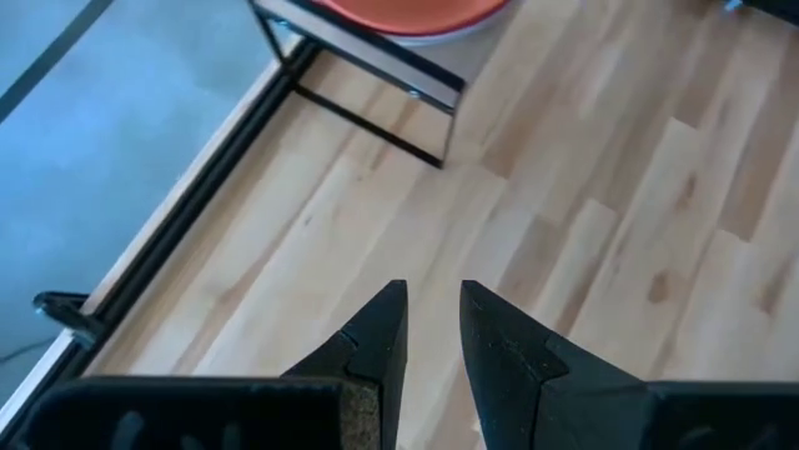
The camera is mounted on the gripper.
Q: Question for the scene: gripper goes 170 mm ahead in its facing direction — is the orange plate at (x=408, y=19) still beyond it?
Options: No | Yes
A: Yes
